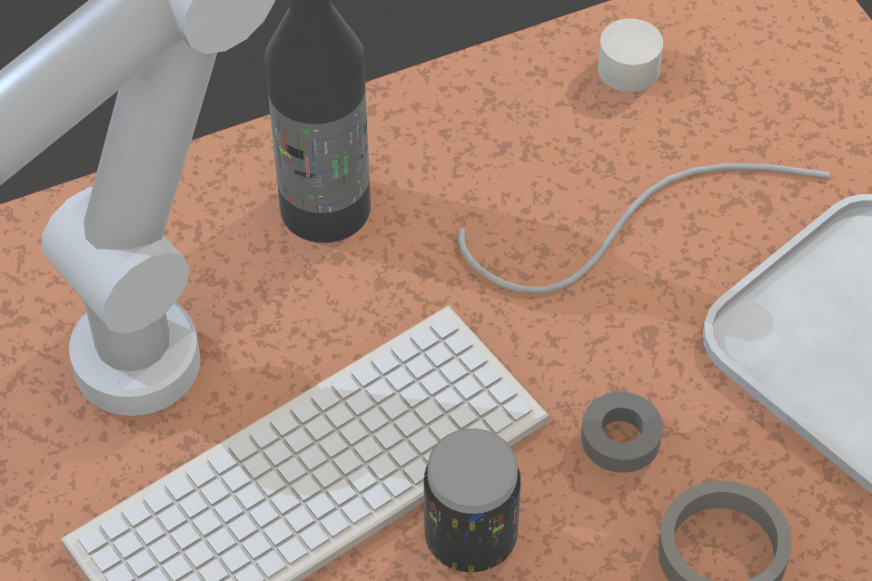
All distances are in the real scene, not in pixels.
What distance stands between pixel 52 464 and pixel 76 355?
0.283 ft

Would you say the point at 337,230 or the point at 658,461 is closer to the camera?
the point at 658,461

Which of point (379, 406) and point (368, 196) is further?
point (368, 196)

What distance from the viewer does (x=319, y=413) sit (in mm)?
1601

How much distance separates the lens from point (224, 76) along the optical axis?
280.7cm

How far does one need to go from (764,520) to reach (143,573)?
461 mm

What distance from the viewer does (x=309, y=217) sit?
1693 millimetres

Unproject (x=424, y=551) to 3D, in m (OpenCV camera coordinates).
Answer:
(-0.008, 0.194, 1.548)

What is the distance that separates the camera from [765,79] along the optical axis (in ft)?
5.982

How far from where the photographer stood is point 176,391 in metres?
1.613

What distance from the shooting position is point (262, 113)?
276.8 cm

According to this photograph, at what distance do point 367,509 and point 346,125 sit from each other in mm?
298

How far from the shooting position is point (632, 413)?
160.1cm

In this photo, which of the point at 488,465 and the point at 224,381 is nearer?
the point at 488,465

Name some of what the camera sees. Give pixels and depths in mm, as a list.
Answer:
- jar (471, 500): 1458 mm

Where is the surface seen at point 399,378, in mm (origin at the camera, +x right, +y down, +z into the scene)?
(-29, 68, 1619)

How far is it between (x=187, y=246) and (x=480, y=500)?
395 mm

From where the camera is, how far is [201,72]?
1406mm
